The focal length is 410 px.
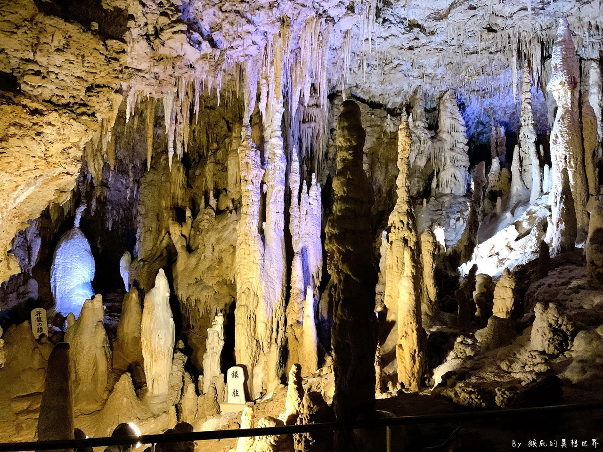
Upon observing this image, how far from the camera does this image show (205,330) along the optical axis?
11.4m

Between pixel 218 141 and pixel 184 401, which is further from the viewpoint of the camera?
pixel 218 141

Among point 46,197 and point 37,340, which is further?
point 37,340

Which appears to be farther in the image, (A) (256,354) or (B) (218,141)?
(B) (218,141)

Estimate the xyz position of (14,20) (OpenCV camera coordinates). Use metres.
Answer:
(-3.20, -2.30, 4.57)

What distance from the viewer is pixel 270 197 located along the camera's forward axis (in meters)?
9.84

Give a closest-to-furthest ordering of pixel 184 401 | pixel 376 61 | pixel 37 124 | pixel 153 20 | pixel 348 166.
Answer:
pixel 348 166 < pixel 37 124 < pixel 153 20 < pixel 184 401 < pixel 376 61

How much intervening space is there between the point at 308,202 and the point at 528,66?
7678 millimetres

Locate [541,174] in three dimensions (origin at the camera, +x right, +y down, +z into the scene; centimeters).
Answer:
(716, -153, 1225)

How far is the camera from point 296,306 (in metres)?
9.30

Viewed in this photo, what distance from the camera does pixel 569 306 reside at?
638 cm

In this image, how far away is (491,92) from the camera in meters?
14.1

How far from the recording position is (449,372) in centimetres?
543

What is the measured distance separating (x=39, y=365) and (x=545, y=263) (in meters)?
10.8

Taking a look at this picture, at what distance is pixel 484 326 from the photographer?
7.53 m

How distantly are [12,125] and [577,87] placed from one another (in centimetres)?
1172

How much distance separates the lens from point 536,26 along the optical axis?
10.6 m

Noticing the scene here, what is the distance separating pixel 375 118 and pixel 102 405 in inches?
461

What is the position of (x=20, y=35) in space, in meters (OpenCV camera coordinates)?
(-3.19, -2.17, 4.64)

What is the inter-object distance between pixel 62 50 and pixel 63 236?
967 cm

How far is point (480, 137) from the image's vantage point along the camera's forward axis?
16.8m

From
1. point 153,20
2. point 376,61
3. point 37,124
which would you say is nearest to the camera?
point 37,124

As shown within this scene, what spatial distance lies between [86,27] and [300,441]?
216 inches
